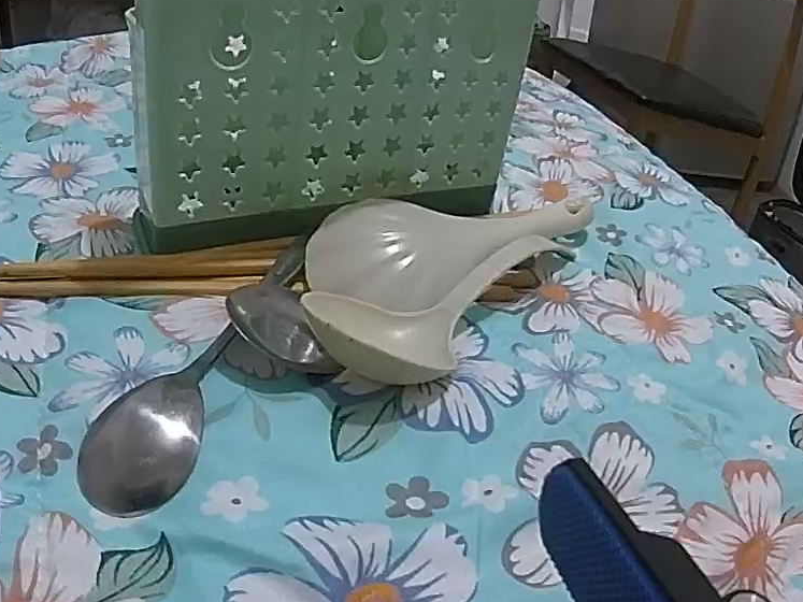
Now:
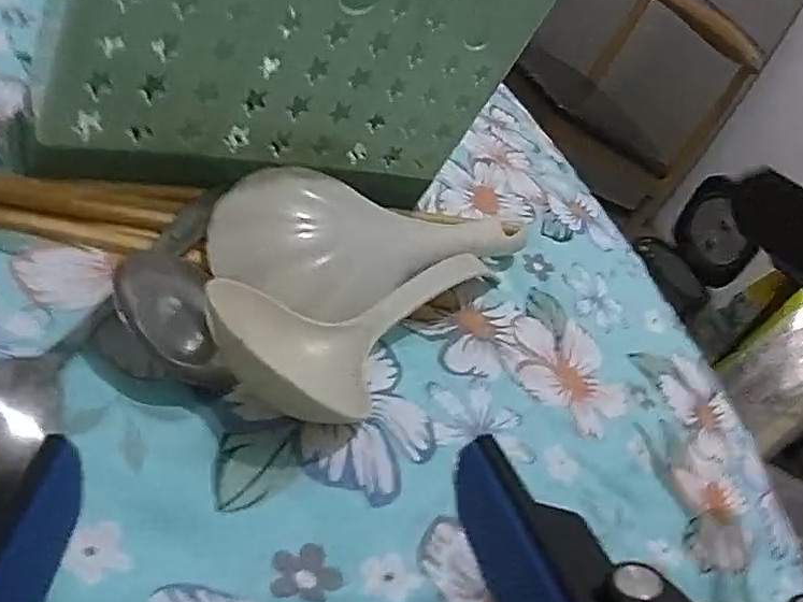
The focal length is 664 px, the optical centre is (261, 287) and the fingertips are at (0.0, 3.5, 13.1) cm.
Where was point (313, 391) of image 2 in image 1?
[404, 356]
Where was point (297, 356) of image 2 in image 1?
[388, 339]
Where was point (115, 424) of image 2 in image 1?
[245, 410]
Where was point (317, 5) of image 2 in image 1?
[339, 64]
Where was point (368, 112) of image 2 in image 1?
[415, 139]
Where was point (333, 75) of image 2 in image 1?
[374, 117]
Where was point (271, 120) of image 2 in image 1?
[337, 167]
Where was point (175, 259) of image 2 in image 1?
[281, 289]
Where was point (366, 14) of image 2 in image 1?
[381, 60]
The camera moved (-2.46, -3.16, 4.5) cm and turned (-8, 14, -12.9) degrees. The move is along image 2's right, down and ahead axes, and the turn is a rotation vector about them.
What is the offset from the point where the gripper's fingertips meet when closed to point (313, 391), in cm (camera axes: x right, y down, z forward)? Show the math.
Same point in image 1: (404, 356)
Lens distortion: small
Corrected for the turn = (404, 356) rotated by (8, -14, 12.9) degrees = (232, 274)
Shift in y = 274 - 391 = -117 px
Pixels from centre = 274 - 287 = -13 px
Depth = (focal length * move down - pixels from centre * move ahead) / shift = (664 * (-3.16) - (-13) * 4.5) / (-117) = (-2098.24 - (-58.5)) / (-117) = -2039.74 / (-117) = 17.4 cm
Right of the camera = (x - centre x) * depth / focal length = (313 - 261) * 17.4 / 664 = 1.4 cm
Down from the camera = (y - centre y) * depth / focal length = (391 - 287) * 17.4 / 664 = 2.7 cm
Offset = (right, down, depth) - fingertips = (1.4, 2.7, 17.4) - (0.0, 3.5, 13.1) = (1.4, -0.8, 4.3) cm
If I closed now, would that point be between the fingertips? no
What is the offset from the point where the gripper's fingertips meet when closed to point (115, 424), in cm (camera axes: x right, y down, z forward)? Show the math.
Same point in image 1: (245, 410)
Lens distortion: small
Corrected for the turn = (245, 410) rotated by (8, -14, 12.9) degrees = (63, 294)
Shift in y = 294 - 424 = -130 px
Pixels from centre = 294 - 287 = 7 px
Depth = (focal length * move down - pixels from centre * move ahead) / shift = (664 * (-3.16) - 7 * 4.5) / (-130) = (-2098.24 - 31.5) / (-130) = -2129.74 / (-130) = 16.4 cm
Right of the camera = (x - centre x) * depth / focal length = (115 - 261) * 16.4 / 664 = -3.6 cm
Down from the camera = (y - centre y) * depth / focal length = (424 - 287) * 16.4 / 664 = 3.4 cm
Offset = (right, down, depth) - fingertips = (-3.6, 3.4, 16.4) - (0.0, 3.5, 13.1) = (-3.6, -0.1, 3.3) cm
If I closed now, would that point be between the fingertips? no
